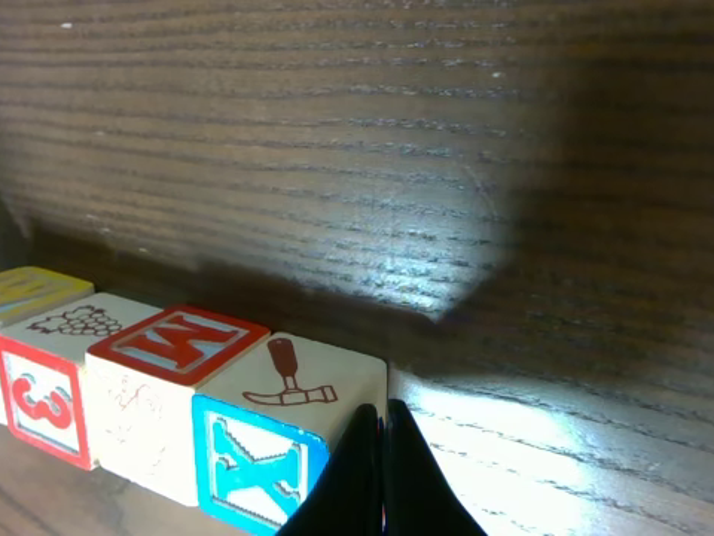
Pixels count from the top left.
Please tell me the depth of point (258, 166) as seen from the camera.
10.9 cm
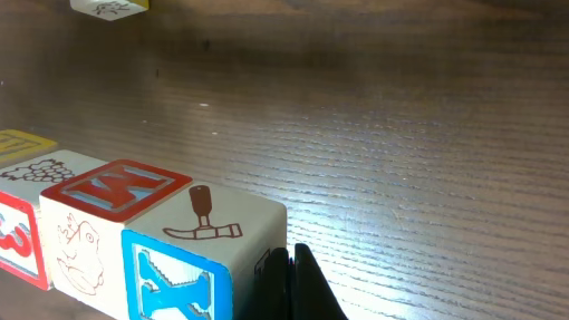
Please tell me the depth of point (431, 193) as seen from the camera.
17.5 cm
